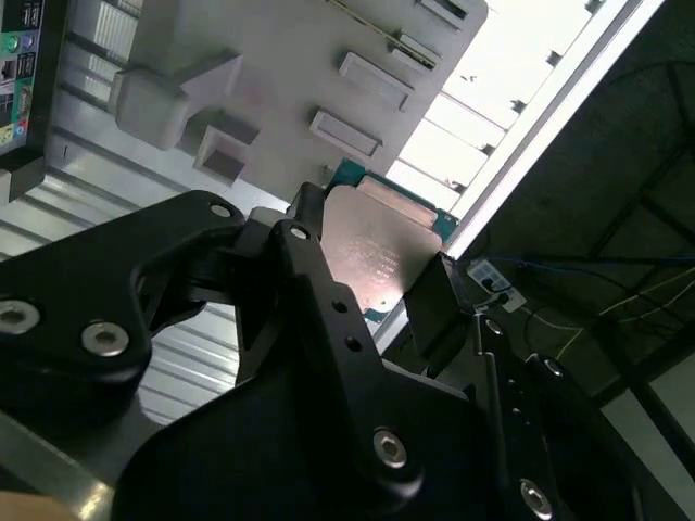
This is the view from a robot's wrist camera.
1. distance camera the cpu at (374, 244)
[centimeters] Digits only.
14.5
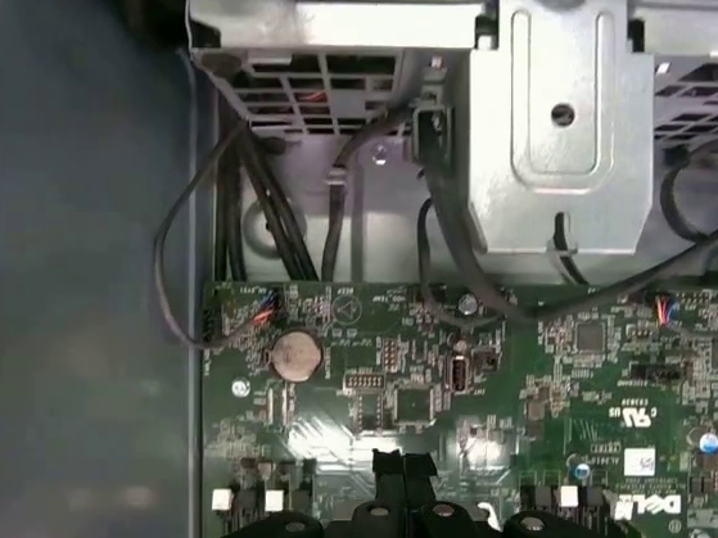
2. distance camera the green motherboard at (478, 390)
[centimeters] Digits only.
21.3
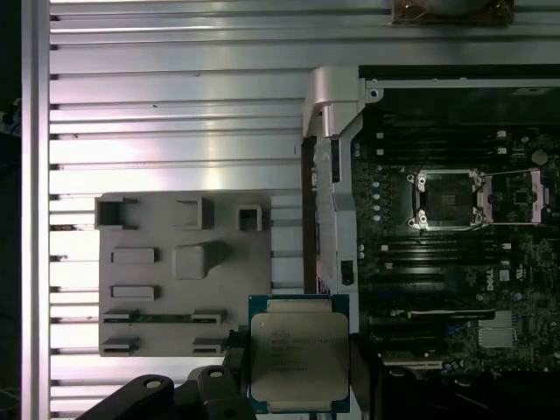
3. distance camera the cpu at (297, 360)
[centimeters] Digits only.
14.5
